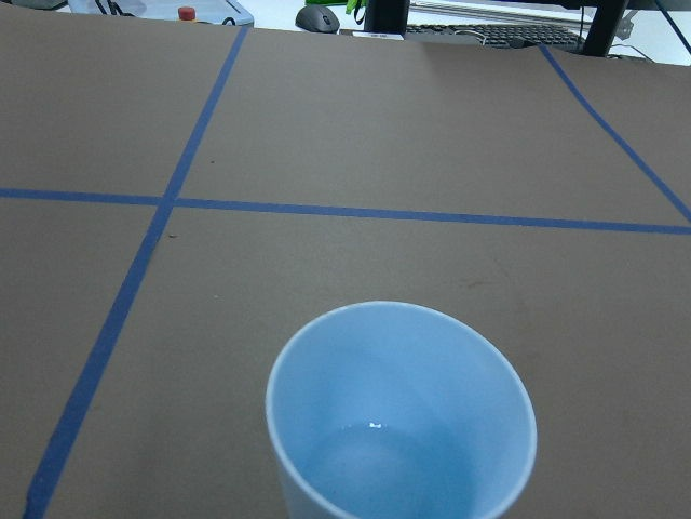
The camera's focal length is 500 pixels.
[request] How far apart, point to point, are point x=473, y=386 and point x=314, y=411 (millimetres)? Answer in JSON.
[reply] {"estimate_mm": 63}
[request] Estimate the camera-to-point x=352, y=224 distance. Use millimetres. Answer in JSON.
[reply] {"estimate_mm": 346}
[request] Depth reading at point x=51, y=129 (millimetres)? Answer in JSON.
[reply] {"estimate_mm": 409}
